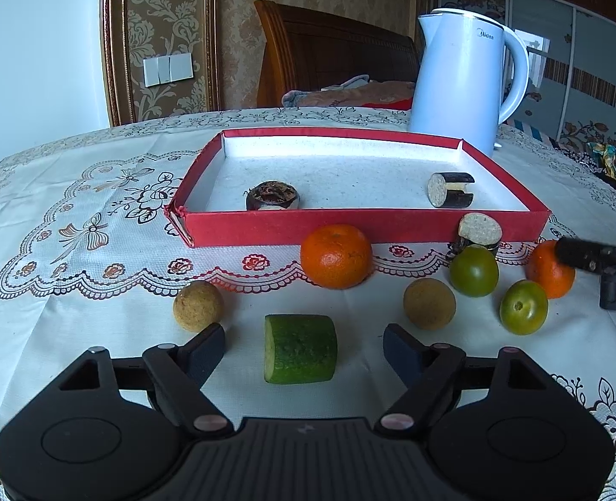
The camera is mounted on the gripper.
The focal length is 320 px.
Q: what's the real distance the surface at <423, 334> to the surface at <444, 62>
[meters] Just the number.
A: 0.407
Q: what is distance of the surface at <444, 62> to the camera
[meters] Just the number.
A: 0.376
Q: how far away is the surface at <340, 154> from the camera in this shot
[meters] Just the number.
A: 0.374
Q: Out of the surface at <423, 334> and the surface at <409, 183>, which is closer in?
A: surface at <423, 334>
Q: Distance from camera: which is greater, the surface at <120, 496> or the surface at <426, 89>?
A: surface at <426, 89>
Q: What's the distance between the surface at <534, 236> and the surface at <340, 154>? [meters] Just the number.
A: 0.240
